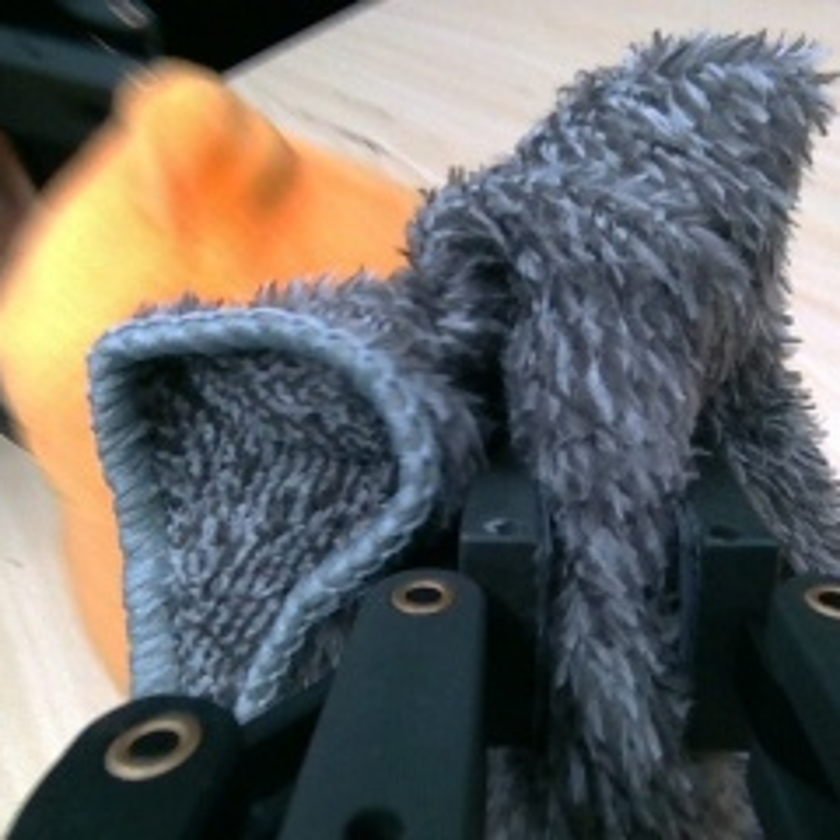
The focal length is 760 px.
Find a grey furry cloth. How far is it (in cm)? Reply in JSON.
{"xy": [575, 323], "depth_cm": 8.0}
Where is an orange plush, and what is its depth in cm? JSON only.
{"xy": [197, 208], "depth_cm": 12.6}
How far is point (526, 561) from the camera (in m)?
0.07
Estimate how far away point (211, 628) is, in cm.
9.3
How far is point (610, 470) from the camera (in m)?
0.08
